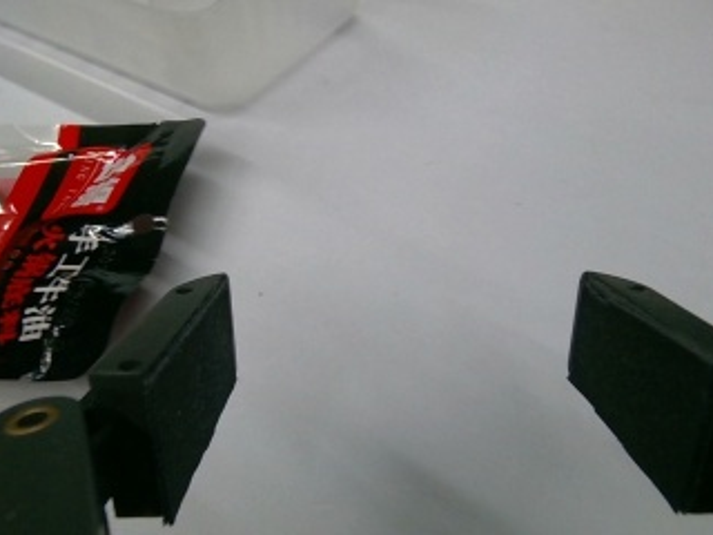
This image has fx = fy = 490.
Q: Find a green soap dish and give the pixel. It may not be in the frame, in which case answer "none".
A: none
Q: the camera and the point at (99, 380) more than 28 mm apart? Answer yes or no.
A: yes
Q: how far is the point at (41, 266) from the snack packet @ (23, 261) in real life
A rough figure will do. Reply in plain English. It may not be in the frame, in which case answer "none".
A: The actual distance between the snack packet @ (23, 261) and the point at (41, 266) is close to 7 mm.
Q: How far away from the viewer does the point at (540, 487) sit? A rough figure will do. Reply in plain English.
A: The z-distance from the camera to the point at (540, 487) is 137 mm.
